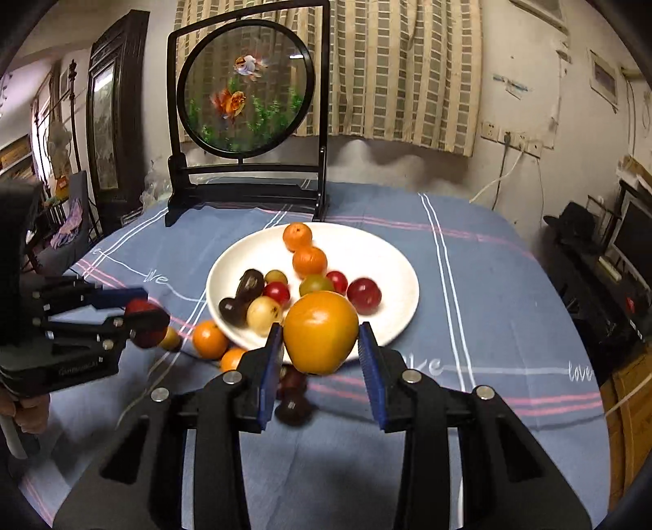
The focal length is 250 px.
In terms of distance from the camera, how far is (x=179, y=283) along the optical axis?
31.8cm

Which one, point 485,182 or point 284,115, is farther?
point 485,182

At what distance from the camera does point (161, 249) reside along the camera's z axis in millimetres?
390

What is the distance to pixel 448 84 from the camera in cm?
66.8

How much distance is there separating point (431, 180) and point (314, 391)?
1.040 metres

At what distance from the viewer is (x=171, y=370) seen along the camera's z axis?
20.9cm

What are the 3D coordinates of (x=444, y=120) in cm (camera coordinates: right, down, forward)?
(46.0, -55.3, 75.0)

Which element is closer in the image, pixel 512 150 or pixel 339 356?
pixel 339 356

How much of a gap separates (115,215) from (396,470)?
6.187 feet

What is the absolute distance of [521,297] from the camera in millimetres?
281

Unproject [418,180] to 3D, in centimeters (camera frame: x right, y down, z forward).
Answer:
(42.1, -37.8, 100.4)

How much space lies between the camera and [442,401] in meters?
0.062

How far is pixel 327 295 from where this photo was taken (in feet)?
0.401

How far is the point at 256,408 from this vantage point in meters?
0.065

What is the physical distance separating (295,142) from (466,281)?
3.173 feet

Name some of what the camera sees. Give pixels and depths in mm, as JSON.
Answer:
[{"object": "white plate", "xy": [391, 261], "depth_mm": 334}, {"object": "blue tablecloth", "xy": [489, 285], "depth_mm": 306}, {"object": "orange fruit", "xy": [321, 332], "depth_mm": 109}]

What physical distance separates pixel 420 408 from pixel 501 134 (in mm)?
1191

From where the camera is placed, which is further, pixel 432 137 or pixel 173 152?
pixel 432 137
